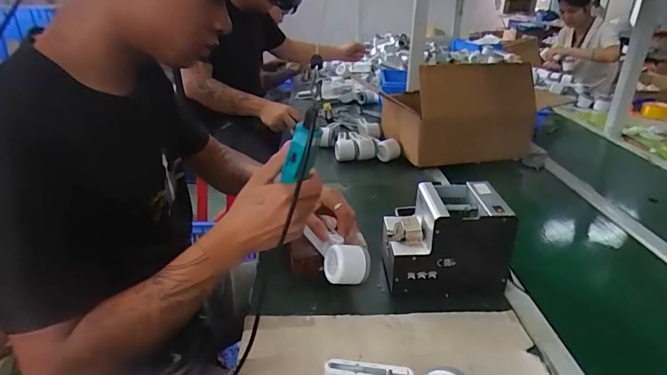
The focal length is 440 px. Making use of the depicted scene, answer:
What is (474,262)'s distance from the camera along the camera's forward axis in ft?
2.194

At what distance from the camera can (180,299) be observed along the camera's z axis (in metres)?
0.519

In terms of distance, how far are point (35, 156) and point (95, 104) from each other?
0.357ft

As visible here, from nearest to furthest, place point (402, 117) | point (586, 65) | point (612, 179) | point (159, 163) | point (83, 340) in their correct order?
point (83, 340) < point (159, 163) < point (402, 117) < point (612, 179) < point (586, 65)

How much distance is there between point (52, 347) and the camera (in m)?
0.475

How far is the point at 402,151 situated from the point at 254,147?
537mm

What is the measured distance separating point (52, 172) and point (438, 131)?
0.917m

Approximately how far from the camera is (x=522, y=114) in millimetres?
1171

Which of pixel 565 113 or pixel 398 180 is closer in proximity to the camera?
pixel 398 180

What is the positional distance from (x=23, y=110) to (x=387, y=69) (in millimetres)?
1730

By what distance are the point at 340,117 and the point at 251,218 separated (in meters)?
1.105

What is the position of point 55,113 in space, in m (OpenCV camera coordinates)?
(-0.356, -0.095, 0.561)

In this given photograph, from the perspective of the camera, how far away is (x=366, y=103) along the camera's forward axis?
5.977 ft

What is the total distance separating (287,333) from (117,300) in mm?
233

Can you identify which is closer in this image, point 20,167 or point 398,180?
point 20,167

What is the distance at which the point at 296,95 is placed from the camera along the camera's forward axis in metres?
1.856

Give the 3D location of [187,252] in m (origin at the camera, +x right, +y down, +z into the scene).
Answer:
(-0.179, 0.080, 0.537)

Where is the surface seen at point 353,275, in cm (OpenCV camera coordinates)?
(3.0, 13.1, 65.1)

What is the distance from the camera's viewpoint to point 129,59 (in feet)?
2.031

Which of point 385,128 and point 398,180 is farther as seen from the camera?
point 385,128

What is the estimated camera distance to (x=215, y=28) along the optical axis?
587mm

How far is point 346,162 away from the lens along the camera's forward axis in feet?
3.935

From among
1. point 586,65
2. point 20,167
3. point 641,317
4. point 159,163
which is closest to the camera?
point 20,167
